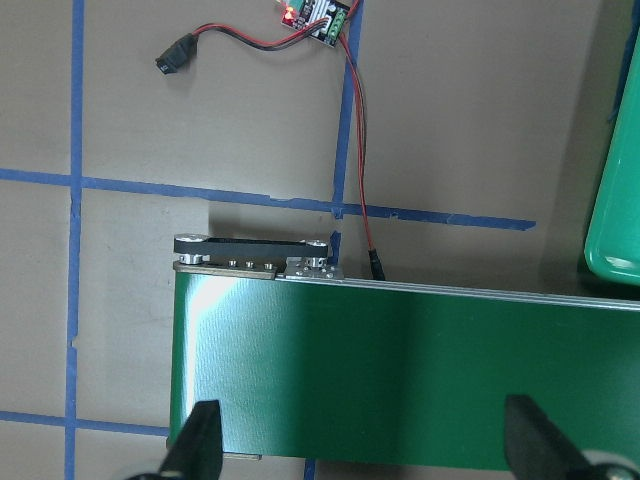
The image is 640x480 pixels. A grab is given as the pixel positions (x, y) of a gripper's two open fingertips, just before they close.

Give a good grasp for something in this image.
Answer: [[166, 39], [197, 73]]

